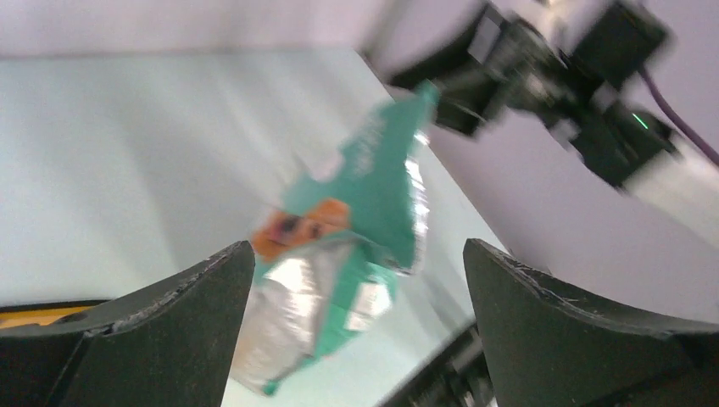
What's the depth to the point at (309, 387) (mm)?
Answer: Estimated at 487 millimeters.
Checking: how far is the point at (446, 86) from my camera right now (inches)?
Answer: Around 12.6 inches.
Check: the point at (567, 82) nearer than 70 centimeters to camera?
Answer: Yes.
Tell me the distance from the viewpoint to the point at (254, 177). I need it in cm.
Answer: Approximately 62.0 centimeters.
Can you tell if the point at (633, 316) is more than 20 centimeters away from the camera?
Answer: No.
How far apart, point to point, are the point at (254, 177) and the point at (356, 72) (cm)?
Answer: Approximately 43.9 centimeters.
